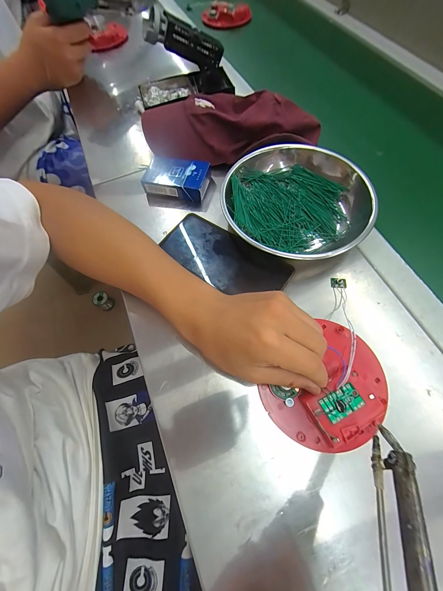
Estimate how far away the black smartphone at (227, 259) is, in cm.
28.7
